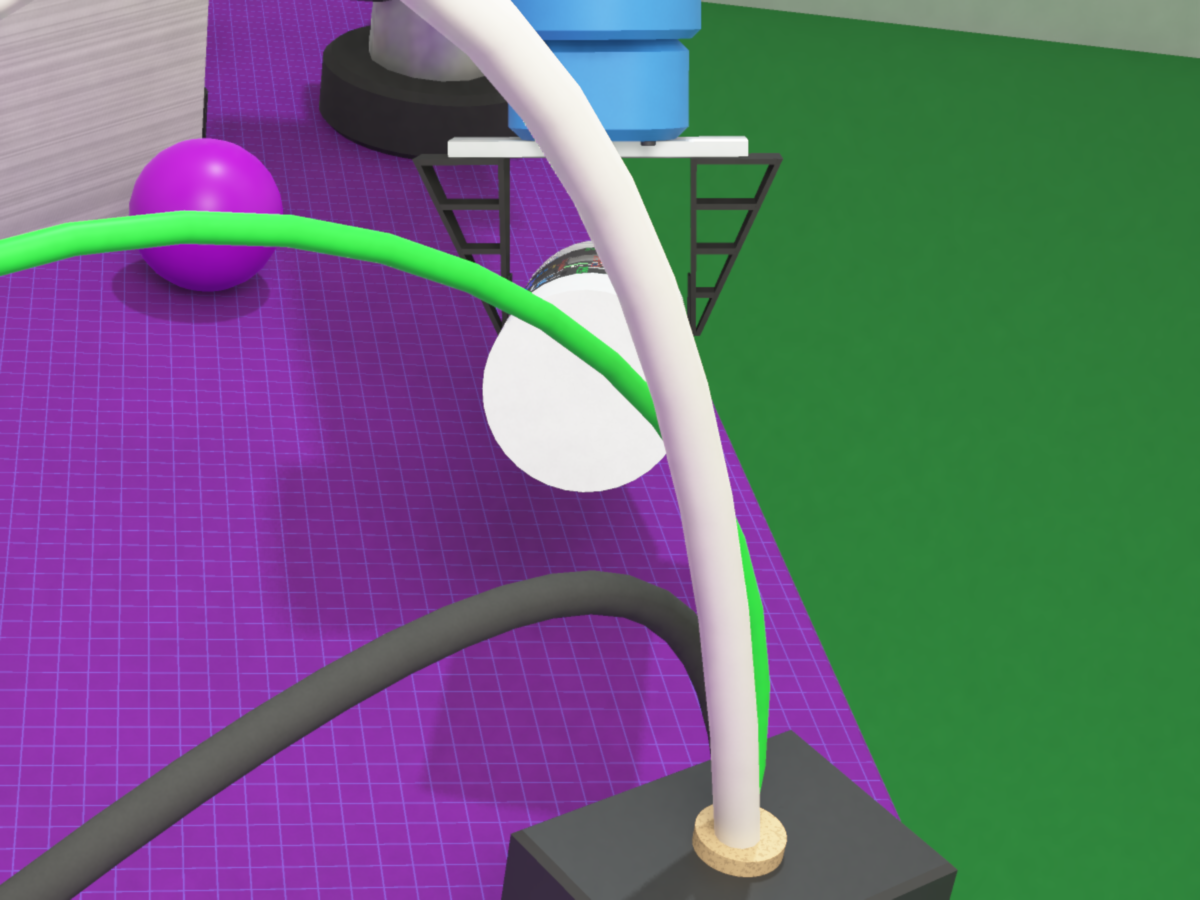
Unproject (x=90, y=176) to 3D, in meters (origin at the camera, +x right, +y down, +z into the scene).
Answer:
(-0.218, -0.117, 0.941)

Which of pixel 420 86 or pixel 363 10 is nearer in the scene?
pixel 420 86

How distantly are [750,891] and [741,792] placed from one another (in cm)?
2.8

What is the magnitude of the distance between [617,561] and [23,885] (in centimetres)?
39.1

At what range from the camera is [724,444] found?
872 mm

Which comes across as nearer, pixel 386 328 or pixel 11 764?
pixel 11 764

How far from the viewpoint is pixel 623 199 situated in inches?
16.38

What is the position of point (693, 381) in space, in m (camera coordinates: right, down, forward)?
(0.019, -0.014, 0.457)

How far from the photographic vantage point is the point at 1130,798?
225.5 cm

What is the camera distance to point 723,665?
1.708 ft

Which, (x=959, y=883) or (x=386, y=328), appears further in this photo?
(x=959, y=883)

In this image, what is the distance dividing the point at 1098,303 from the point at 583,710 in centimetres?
275.4

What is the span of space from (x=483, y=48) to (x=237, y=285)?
57.4 centimetres

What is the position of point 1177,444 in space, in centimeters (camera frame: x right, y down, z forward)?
(77.7, -0.7, 296.2)

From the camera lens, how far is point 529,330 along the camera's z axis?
2.101 feet

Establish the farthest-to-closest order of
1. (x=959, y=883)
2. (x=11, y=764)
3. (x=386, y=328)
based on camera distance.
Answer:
(x=959, y=883), (x=386, y=328), (x=11, y=764)

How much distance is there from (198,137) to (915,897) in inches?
21.75

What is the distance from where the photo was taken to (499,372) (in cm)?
64.3

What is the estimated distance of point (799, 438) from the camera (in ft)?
9.29

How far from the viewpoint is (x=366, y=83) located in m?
1.07

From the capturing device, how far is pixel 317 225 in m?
0.41

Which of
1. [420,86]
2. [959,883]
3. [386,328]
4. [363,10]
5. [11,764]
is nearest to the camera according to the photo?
[11,764]

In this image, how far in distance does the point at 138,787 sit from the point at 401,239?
119 mm
